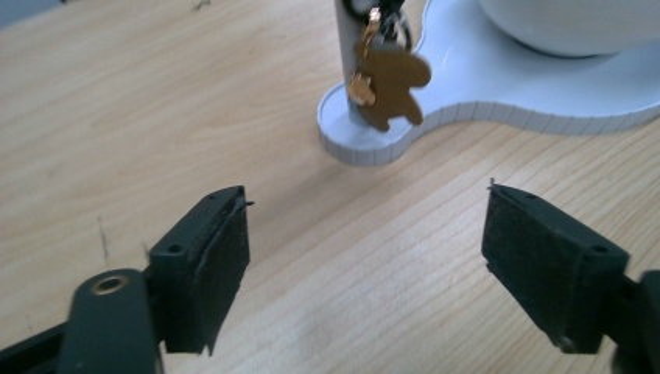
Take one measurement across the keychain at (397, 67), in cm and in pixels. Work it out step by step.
Physical span ≈ 3.2 cm
Edge pixels: (356, 60), (430, 73)
Span in pixels = √((430 − 356)² + (73 − 60)²) = 75 px
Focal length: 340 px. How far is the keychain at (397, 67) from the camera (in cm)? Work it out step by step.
Distance from the camera = focal length × physical span ÷ span in pixels = 340 × 3.2 ÷ 75 = 14.5 cm
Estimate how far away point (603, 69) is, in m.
0.20
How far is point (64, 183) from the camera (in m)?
0.21
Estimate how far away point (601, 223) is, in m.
0.17
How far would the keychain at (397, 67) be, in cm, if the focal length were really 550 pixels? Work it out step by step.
Distance from the camera = focal length × physical span ÷ span in pixels = 550 × 3.2 ÷ 75 = 23.5 cm
